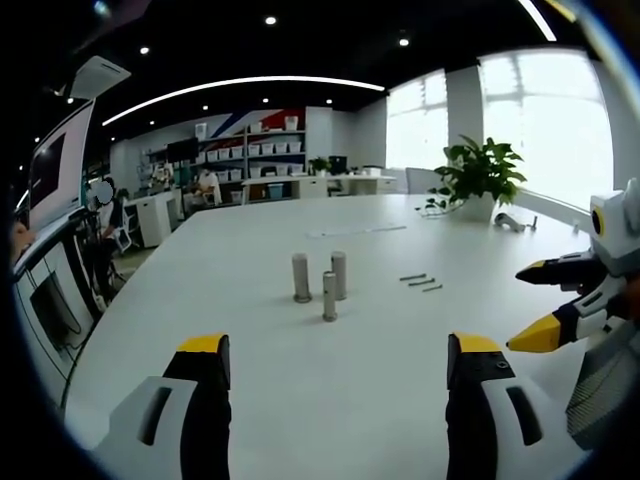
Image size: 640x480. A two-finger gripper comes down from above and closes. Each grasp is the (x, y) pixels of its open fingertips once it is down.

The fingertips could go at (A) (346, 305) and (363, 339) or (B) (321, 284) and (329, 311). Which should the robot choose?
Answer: B

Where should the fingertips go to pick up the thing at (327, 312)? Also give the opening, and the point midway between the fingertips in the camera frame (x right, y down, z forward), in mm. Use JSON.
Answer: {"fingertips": [[314, 296], [343, 296]], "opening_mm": 35, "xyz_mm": [-5, 60, 240]}

